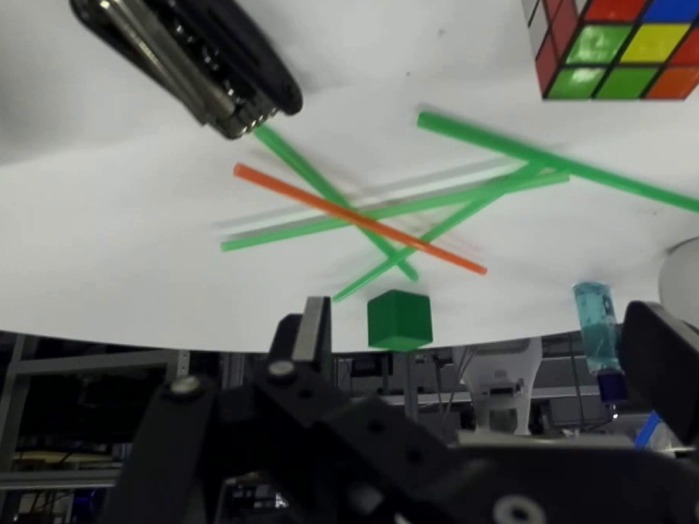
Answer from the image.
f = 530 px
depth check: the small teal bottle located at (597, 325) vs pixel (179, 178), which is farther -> The small teal bottle located at (597, 325)
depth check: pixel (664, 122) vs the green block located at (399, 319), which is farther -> The green block located at (399, 319)
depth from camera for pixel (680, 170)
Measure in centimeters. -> Roughly 33.0 cm
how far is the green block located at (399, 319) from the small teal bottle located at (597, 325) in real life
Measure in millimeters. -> Roughly 191 mm
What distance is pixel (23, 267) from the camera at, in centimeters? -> Roughly 46.5 cm
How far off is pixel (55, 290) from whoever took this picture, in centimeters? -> Roughly 51.8 cm
